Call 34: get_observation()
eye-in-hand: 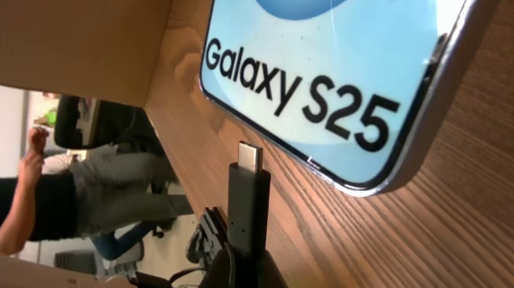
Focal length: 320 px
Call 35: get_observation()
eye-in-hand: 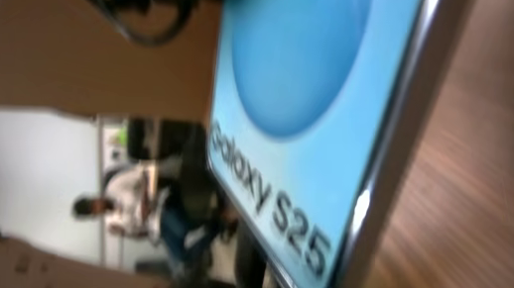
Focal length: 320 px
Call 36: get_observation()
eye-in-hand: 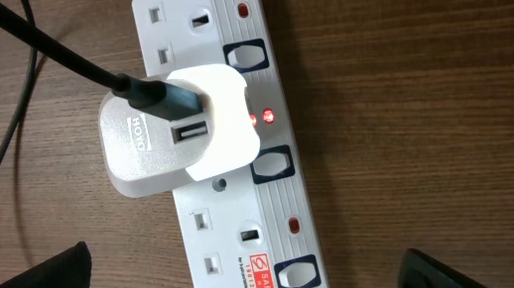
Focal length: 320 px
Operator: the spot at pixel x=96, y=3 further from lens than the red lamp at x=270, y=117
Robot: Yes
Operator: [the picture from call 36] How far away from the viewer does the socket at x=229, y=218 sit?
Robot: The socket at x=229, y=218 lies at roughly 15.6 centimeters from the camera.
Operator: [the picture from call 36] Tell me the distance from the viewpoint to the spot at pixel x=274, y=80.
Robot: Looking through the camera, the spot at pixel x=274, y=80 is about 15.9 centimeters away.
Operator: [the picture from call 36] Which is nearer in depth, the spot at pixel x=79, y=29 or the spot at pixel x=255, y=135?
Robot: Of the spot at pixel x=79, y=29 and the spot at pixel x=255, y=135, the one in front from the camera's view is the spot at pixel x=255, y=135.
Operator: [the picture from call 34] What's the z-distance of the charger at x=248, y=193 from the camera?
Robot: The charger at x=248, y=193 appears at a camera distance of 8.7 centimeters.
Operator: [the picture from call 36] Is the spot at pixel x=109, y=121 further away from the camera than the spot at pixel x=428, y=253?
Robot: No
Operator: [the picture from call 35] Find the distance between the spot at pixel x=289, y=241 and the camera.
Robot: The depth of the spot at pixel x=289, y=241 is 6.7 centimeters.
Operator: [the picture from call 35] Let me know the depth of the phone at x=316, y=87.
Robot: The distance between the lens and the phone at x=316, y=87 is 6.0 centimeters.
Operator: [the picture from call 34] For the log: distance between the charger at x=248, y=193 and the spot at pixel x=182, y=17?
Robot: The vector from the charger at x=248, y=193 to the spot at pixel x=182, y=17 has a length of 60.3 centimeters.
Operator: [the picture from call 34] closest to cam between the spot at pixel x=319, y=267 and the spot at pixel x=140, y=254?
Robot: Of the two, the spot at pixel x=319, y=267 and the spot at pixel x=140, y=254, the one nearest the camera is the spot at pixel x=319, y=267.
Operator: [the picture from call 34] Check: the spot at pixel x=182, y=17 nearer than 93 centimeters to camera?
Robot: Yes
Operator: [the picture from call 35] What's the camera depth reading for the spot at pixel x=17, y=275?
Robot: From the lens, the spot at pixel x=17, y=275 is about 20.7 centimeters away.
